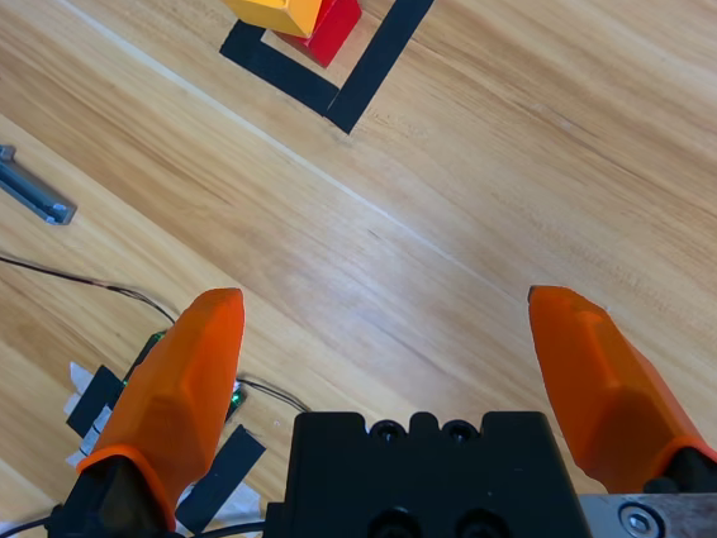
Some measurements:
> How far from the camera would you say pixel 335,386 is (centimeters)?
32.3
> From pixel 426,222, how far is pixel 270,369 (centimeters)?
14.1
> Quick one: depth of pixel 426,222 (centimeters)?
30.4
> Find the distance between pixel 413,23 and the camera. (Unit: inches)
11.7
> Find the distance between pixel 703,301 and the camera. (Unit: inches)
10.9
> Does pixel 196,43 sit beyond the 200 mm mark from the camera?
yes
